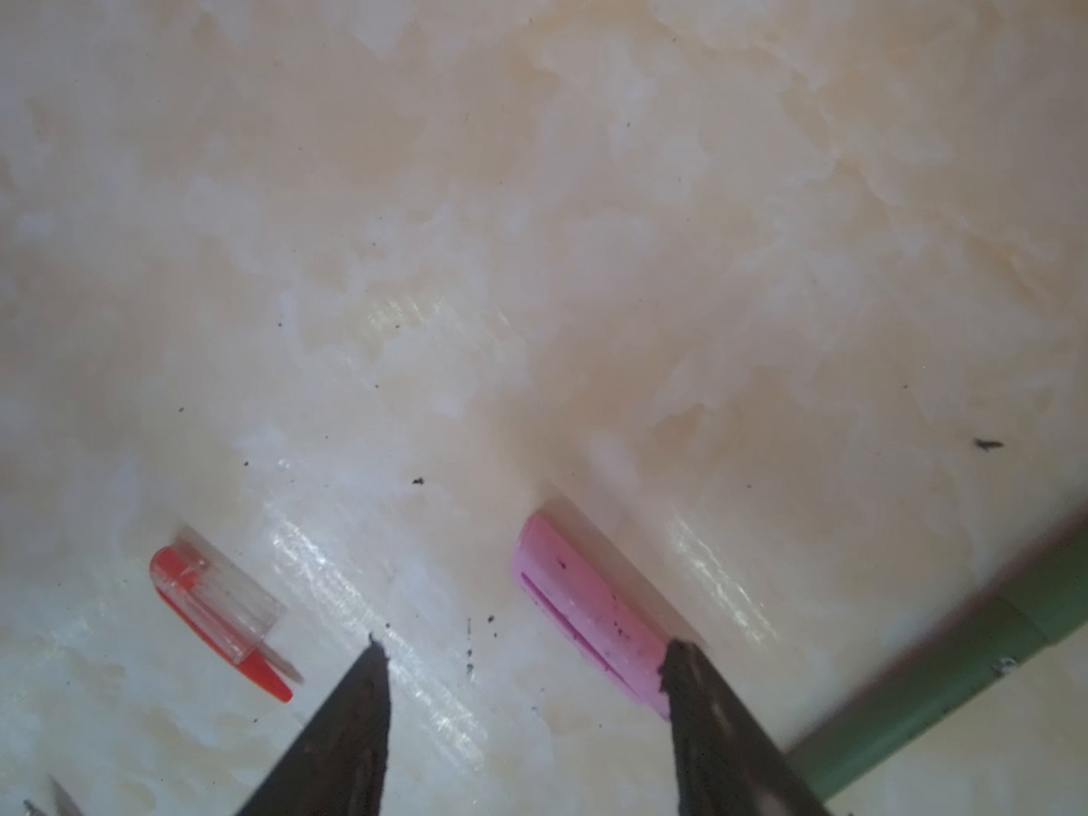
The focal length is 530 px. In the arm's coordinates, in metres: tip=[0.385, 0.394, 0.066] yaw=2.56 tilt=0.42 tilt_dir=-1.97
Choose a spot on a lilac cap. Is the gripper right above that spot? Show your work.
Lilac cap: pixel (585, 605)
Going straight down, the gripper lands at: (534, 577)
Gap right in the image ~ 0.013 m
Gap up in the image ~ -0.007 m
Image right, in the arm's axes = (cos(yaw), sin(yaw)) = (cos(2.56), sin(2.56)) = (-0.836, 0.549)
Image up, in the arm's axes = (-sin(yaw), cos(yaw)) = (-0.549, -0.836)
Move = gap right * image right + gap up * image up = 0.013 * (-0.836, 0.549) + (-0.007) * (-0.549, -0.836) = (-0.007, 0.013) m
Target = tip + move = (0.385, 0.394) + (-0.007, 0.013) = (0.378, 0.407) m
Distance to move = sqrt((-0.007)**2 + 0.013**2) = 0.015 m
Lined up (within 0.02 m)? 0.015 < 0.02, so yes
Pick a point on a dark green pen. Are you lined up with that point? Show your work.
Dark green pen: pixel (1040, 617)
Going straight down, the gripper lands at: (534, 577)
Gap right in the image ~ 0.117 m
Gap up in the image ~ -0.005 m
Image right, in the arm's axes = (cos(yaw), sin(yaw)) = (cos(2.56), sin(2.56)) = (-0.836, 0.549)
Image up, in the arm's axes = (-sin(yaw), cos(yaw)) = (-0.549, -0.836)
Move = gap right * image right + gap up * image up = 0.117 * (-0.836, 0.549) + (-0.005) * (-0.549, -0.836) = (-0.095, 0.068) m
Target = tip + move = (0.385, 0.394) + (-0.095, 0.068) = (0.290, 0.462) m
Distance to move = sqrt((-0.095)**2 + 0.068**2) = 0.117 m
Lined up (within 0.02 m)? 0.117 >= 0.02, so no
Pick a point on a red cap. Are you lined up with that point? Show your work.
Red cap: pixel (217, 609)
Going straight down, the gripper lands at: (534, 577)
Gap right in the image ~ -0.092 m
Gap up in the image ~ -0.017 m
Image right, in the arm's axes = (cos(yaw), sin(yaw)) = (cos(2.56), sin(2.56)) = (-0.836, 0.549)
Image up, in the arm's axes = (-sin(yaw), cos(yaw)) = (-0.549, -0.836)
Move = gap right * image right + gap up * image up = -0.092 * (-0.836, 0.549) + (-0.017) * (-0.549, -0.836) = (0.086, -0.036) m
Target = tip + move = (0.385, 0.394) + (0.086, -0.036) = (0.471, 0.358) m
Distance to move = sqrt(0.086**2 + (-0.036)**2) = 0.093 m
Lined up (within 0.02 m)? 0.093 >= 0.02, so no
